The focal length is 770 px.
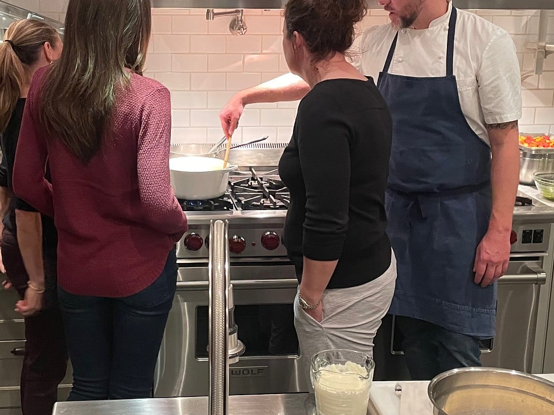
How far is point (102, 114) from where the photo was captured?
193 cm

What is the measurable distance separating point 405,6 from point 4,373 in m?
2.07

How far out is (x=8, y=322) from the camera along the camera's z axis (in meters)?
2.96

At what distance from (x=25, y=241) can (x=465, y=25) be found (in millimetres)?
1507

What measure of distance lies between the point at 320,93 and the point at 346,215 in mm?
319

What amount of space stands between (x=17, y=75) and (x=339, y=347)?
1254 mm

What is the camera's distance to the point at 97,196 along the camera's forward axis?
204 cm

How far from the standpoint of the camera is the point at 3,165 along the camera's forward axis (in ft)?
7.92

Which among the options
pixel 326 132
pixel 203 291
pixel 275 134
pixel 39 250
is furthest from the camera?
pixel 275 134

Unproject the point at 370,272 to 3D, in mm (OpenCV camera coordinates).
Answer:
(254, 177, 2139)

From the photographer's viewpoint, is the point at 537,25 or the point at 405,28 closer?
the point at 405,28

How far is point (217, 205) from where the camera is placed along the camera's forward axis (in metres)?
2.95

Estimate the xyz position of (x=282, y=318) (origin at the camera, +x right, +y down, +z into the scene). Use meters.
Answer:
(0.02, 0.44, 3.08)

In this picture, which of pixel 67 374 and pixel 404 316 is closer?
pixel 404 316

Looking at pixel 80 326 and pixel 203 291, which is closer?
pixel 80 326

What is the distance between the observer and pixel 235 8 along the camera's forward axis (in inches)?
116

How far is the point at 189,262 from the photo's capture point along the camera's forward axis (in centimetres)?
294

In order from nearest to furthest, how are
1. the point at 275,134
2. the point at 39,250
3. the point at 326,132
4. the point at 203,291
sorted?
the point at 326,132 → the point at 39,250 → the point at 203,291 → the point at 275,134

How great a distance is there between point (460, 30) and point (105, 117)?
1.13 meters

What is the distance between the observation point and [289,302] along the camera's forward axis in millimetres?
3055

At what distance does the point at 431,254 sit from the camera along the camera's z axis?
8.22 ft

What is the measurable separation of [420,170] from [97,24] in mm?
1106

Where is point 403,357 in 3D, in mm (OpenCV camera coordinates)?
(504, 602, 3167)
